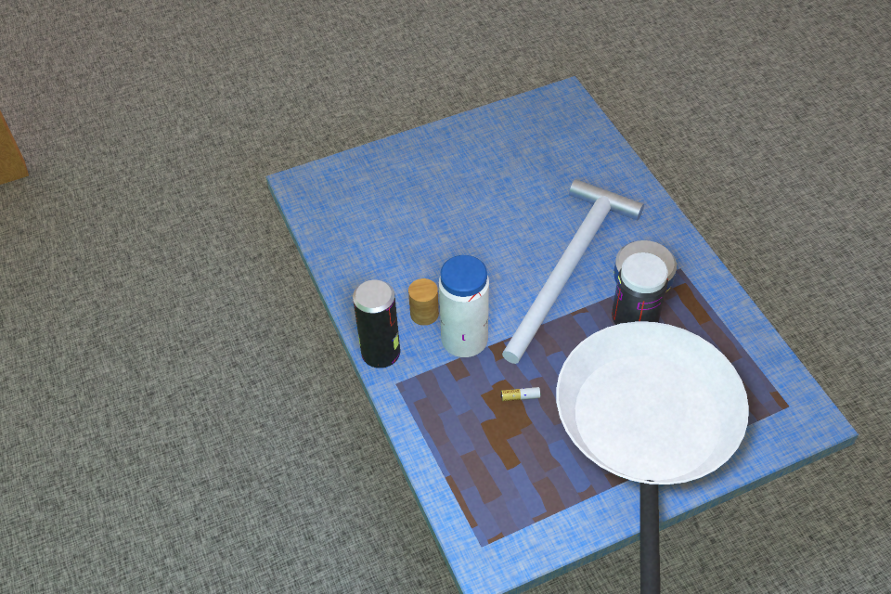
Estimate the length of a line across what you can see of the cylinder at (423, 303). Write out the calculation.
Physical size ≈ 6.5 cm
Edge pixels: (422, 278), (424, 325)
Size in the image = √((424 - 422)² + (325 - 278)²) = 47 px
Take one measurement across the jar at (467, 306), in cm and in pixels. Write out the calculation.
Physical size ≈ 6.0 cm
Edge pixels: (440, 306), (487, 306)
Size in the image = 487 - 440 = 47 px
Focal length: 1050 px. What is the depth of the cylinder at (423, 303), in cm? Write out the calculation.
Distance = focal length · physical size / size in the image = 1050 · 6.5 / 47 = 145.2 cm
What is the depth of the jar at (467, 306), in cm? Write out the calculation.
Distance = focal length · physical size / size in the image = 1050 · 6.0 / 47 = 134.0 cm
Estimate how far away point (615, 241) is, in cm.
153.7
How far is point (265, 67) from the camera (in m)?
2.931
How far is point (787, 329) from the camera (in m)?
2.351
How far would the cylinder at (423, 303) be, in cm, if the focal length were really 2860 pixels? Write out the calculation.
Distance = focal length · physical size / size in the image = 2860 · 6.5 / 47 = 395.5 cm
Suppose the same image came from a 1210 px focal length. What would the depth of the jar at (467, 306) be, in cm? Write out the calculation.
Distance = focal length · physical size / size in the image = 1210 · 6.0 / 47 = 154.5 cm
